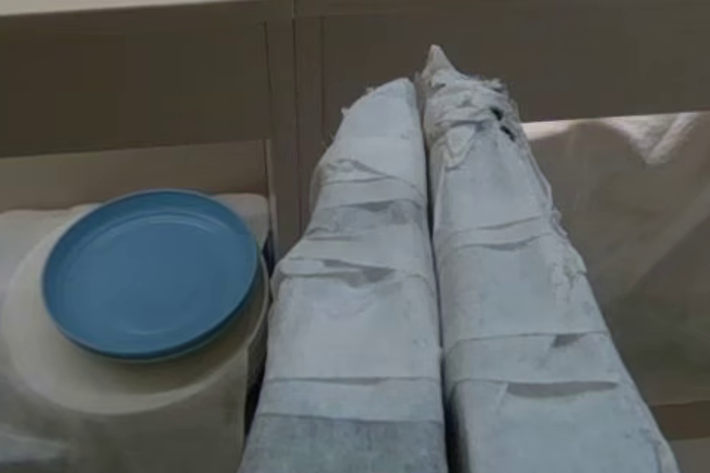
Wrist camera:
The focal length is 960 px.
the blue plate at (151, 267) observed depth: 876mm.
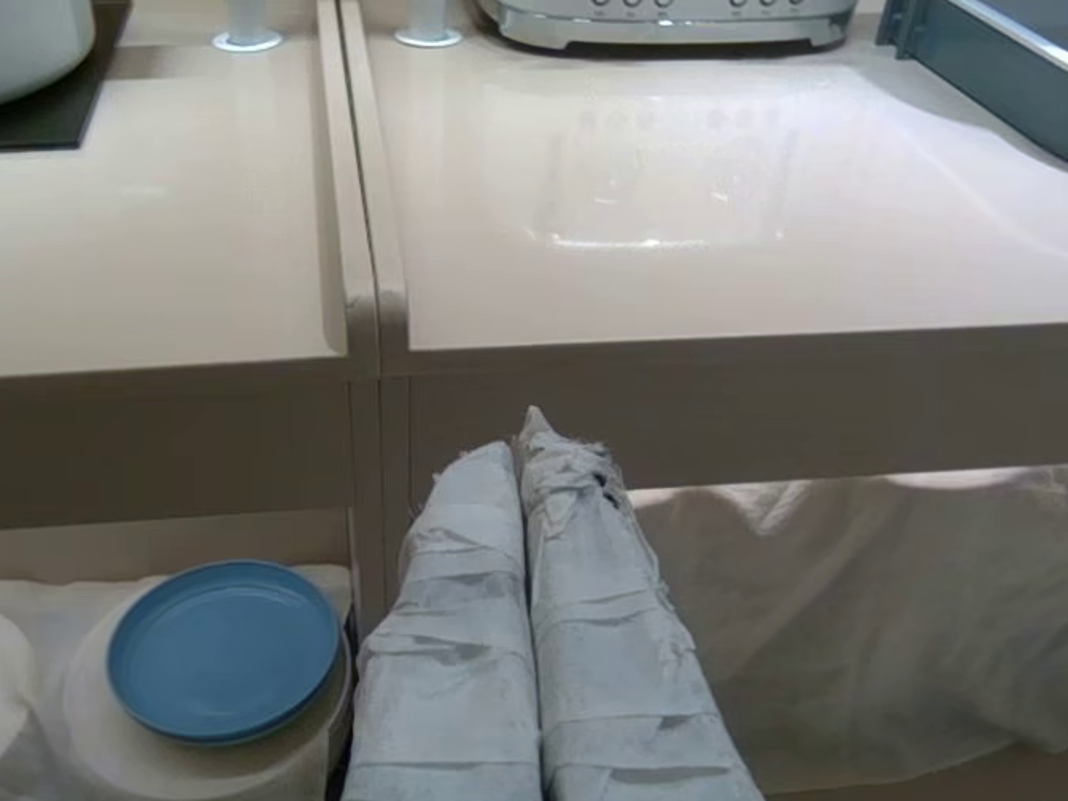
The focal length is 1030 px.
the lumpy white cloth at (943, 617) observed depth: 827mm.
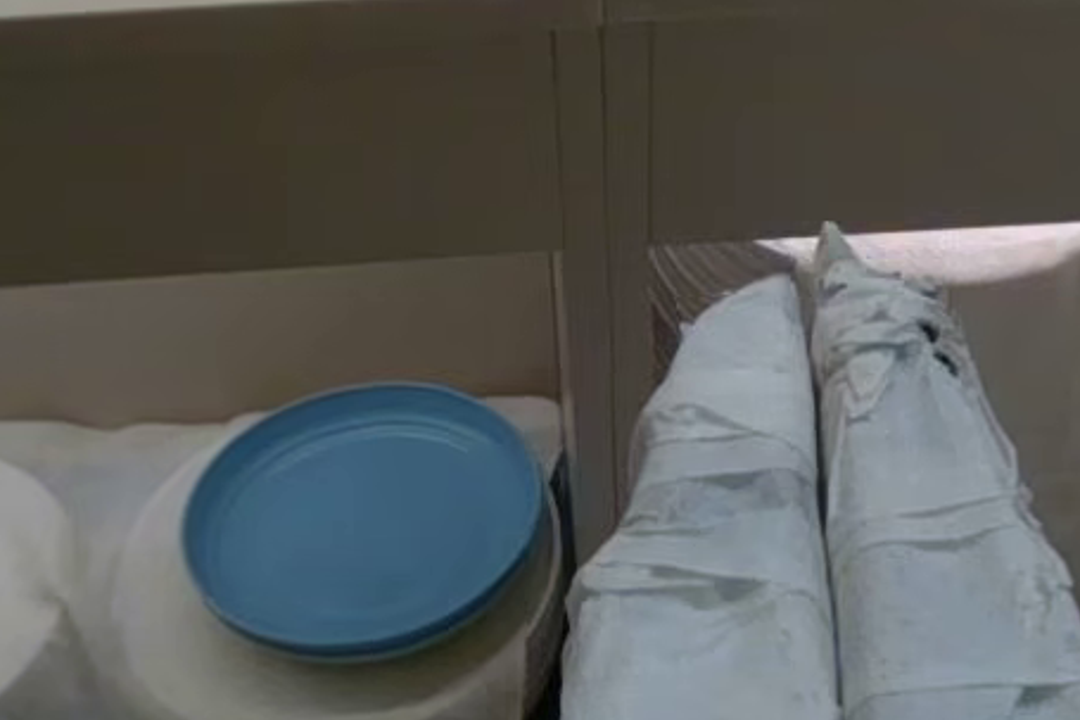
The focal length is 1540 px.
the blue plate at (364, 502) observed depth: 845mm.
